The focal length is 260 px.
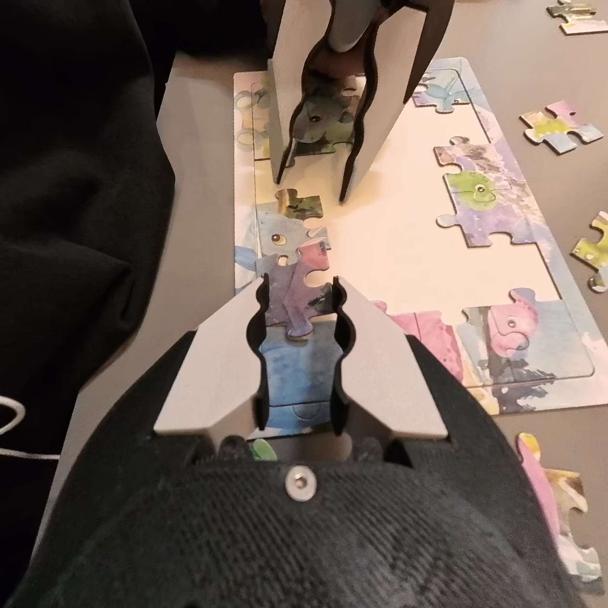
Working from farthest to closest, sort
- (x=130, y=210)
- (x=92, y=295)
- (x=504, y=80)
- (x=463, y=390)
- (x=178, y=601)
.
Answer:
(x=504, y=80), (x=130, y=210), (x=92, y=295), (x=463, y=390), (x=178, y=601)

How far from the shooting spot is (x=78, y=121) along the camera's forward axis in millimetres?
157

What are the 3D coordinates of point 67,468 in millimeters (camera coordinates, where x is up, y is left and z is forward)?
(-85, 122, 136)

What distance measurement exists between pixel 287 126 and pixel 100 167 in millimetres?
120

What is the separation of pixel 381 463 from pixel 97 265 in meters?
0.17

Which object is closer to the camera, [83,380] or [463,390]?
[463,390]

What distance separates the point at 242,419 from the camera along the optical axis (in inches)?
2.71

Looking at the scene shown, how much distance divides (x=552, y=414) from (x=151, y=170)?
0.945 feet

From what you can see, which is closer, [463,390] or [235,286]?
[463,390]

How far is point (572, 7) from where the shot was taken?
268 millimetres

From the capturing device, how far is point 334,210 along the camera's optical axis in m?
0.19

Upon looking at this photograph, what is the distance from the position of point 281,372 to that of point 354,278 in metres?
0.07

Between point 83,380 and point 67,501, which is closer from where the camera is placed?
point 67,501

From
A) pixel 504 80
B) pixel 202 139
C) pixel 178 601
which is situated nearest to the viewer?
pixel 178 601

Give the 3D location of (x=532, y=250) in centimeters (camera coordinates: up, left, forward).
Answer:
(3.6, -15.4, 17.8)

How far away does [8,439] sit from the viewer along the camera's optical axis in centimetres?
13.3

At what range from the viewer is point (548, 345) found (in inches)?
6.14

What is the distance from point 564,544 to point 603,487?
0.04 m

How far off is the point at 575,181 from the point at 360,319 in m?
0.23

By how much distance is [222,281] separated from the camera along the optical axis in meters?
0.17

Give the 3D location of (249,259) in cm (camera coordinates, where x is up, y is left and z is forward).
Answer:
(3.0, 3.7, 17.6)

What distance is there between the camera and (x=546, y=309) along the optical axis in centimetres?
16.3

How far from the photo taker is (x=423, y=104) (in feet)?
0.73
